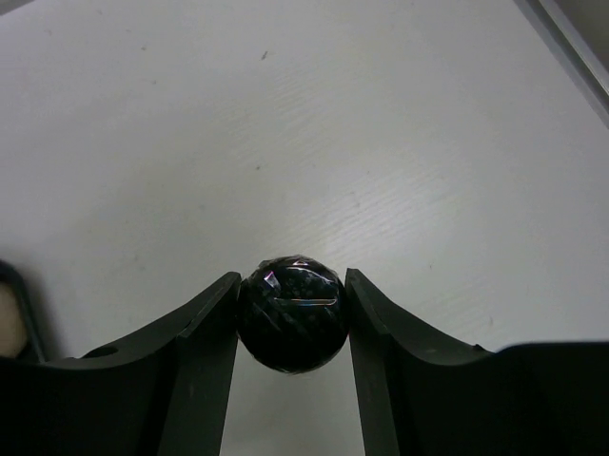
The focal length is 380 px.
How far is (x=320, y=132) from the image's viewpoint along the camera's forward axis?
0.869 feet

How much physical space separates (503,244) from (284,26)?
224 millimetres

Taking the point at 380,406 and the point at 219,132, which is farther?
the point at 219,132

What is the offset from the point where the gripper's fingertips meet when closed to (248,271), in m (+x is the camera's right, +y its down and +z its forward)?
(-0.033, 0.007, 0.100)

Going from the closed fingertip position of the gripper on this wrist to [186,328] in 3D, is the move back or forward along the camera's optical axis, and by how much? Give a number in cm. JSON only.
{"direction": "back", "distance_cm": 6.1}

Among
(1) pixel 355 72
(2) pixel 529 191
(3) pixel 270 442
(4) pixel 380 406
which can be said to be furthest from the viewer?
(1) pixel 355 72

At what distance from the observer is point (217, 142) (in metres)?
0.267

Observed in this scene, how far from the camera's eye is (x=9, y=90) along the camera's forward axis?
284 millimetres

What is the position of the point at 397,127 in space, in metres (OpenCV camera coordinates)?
(0.064, -0.073, 0.263)

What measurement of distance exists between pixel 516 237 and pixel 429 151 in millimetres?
80

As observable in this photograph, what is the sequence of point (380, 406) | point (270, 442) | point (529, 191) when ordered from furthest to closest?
point (529, 191), point (270, 442), point (380, 406)

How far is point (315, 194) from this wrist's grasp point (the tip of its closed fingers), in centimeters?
11.7

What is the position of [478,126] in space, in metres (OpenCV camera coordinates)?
(0.120, -0.073, 0.260)

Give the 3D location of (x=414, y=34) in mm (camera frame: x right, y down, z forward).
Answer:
(80, -147, 276)

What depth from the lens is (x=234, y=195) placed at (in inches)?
10.21

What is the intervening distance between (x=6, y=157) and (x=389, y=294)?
0.963ft

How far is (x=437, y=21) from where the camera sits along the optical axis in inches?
10.92

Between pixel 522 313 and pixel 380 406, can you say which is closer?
pixel 380 406

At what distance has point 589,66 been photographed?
0.875 feet

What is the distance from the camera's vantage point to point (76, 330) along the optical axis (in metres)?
0.247

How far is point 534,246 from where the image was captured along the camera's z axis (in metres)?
0.243

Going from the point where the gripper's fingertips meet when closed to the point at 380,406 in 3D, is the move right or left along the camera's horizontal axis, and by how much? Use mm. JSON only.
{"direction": "right", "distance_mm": 22}

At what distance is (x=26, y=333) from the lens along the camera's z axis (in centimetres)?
23.7

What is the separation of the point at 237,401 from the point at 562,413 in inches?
9.14

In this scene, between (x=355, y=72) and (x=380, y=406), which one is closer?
(x=380, y=406)

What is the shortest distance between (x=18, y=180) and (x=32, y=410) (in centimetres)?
29.7

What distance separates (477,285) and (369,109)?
14.1 centimetres
